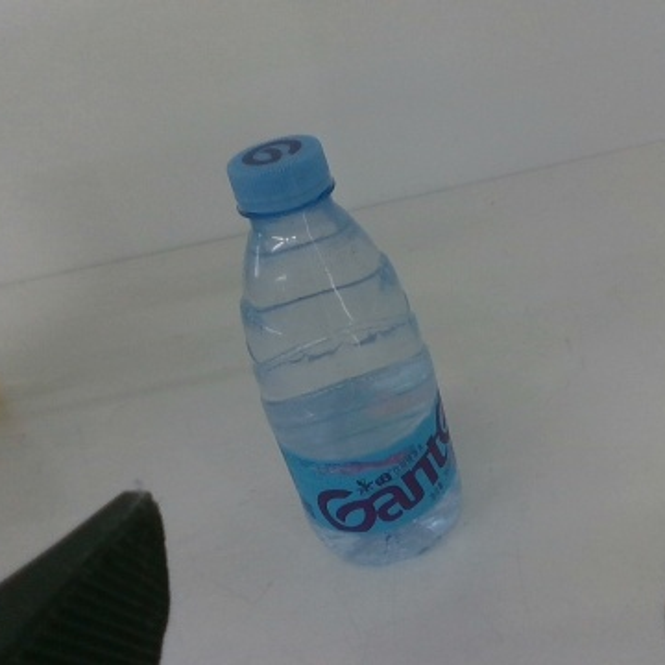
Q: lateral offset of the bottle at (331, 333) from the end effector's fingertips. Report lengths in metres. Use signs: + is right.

-0.021

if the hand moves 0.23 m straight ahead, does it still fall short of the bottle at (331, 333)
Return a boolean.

False

